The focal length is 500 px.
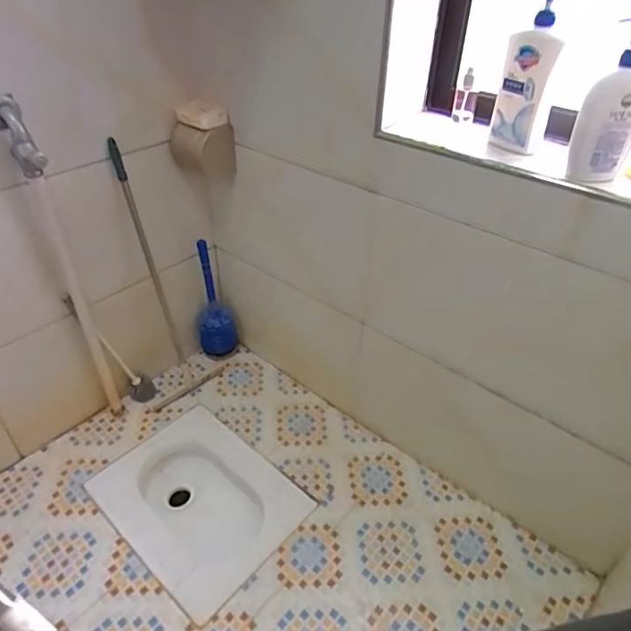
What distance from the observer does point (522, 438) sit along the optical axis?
1.609 meters

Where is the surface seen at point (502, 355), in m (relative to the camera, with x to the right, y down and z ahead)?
(0.472, 0.100, 1.273)

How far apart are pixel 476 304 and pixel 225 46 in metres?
0.880

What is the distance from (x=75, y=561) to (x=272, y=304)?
3.119ft

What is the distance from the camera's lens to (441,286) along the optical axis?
124.5 centimetres

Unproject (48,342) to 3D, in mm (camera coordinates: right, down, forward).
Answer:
(-818, 83, 1513)

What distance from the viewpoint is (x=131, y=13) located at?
1.196 metres

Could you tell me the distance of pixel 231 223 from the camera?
1534 millimetres

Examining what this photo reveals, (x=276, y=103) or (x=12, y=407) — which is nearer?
(x=276, y=103)

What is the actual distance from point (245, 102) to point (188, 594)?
1251 mm

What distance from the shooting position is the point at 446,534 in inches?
53.25

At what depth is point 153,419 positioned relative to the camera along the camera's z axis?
64.33 inches

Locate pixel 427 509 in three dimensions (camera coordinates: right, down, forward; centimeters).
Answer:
(31.2, 54.1, 140.9)

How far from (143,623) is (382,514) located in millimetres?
655

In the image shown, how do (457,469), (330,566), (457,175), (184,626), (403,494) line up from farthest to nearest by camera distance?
(457,469) → (403,494) → (330,566) → (184,626) → (457,175)

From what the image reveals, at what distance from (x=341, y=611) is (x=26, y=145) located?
1283mm

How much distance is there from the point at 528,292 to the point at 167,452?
116.8cm

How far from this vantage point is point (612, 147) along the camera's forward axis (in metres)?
0.821

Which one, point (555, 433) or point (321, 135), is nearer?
point (321, 135)

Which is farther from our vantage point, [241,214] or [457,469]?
[457,469]

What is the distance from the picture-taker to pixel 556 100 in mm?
1007

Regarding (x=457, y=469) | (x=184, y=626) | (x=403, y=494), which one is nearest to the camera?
(x=184, y=626)

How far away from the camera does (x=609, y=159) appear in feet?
2.748
